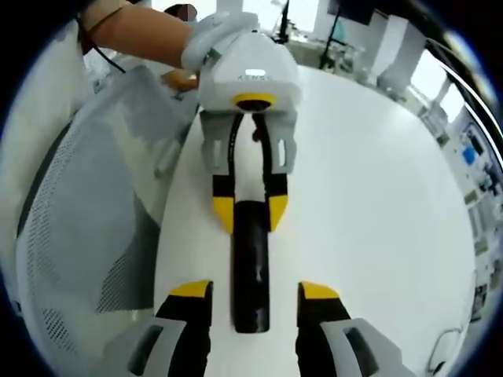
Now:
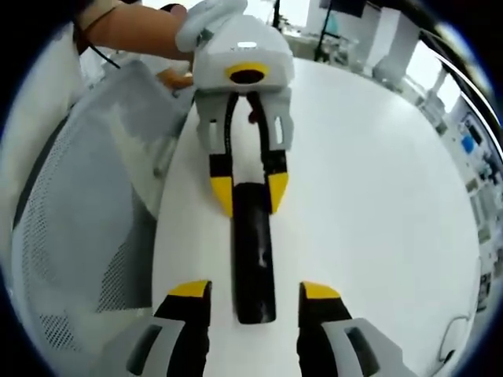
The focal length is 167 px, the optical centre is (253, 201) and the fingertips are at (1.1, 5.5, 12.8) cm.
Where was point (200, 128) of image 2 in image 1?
[204, 148]
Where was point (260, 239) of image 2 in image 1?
[258, 256]
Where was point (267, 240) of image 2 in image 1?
[265, 257]
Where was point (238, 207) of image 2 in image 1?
[238, 224]
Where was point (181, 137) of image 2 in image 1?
[185, 147]
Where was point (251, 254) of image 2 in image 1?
[248, 270]
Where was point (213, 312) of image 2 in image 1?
[214, 312]
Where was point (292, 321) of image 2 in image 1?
[290, 323]
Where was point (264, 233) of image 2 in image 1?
[262, 251]
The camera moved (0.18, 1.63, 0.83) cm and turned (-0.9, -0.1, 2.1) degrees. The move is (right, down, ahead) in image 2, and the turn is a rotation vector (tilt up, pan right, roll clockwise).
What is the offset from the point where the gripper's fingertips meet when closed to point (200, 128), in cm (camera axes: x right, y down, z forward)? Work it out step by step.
Match in image 1: (204, 148)
Lens distortion: too large to triangulate
Depth ≈ 14.4 cm
Right of the camera ≈ -5.1 cm
Down from the camera ≈ -7.0 cm
From the fingertips = (right, down, depth) - fingertips = (-5.1, -7.0, 14.4) - (1.1, 5.5, 12.8) = (-6.2, -12.5, 1.6) cm
Is that point where the fingertips would close? no
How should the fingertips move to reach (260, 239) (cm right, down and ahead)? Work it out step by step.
Match in image 1: (258, 256)
Lens distortion: too large to triangulate
Depth ≈ 17.1 cm
Right of the camera = (x - centre x) * depth / focal length = (260 - 253) * 17.1 / 167 = 0.7 cm
Down from the camera = (y - centre y) * depth / focal length = (239 - 201) * 17.1 / 167 = 3.9 cm
From the fingertips = (right, down, depth) - fingertips = (0.7, 3.9, 17.1) - (1.1, 5.5, 12.8) = (-0.4, -1.6, 4.3) cm
Is that point where the fingertips would close? no
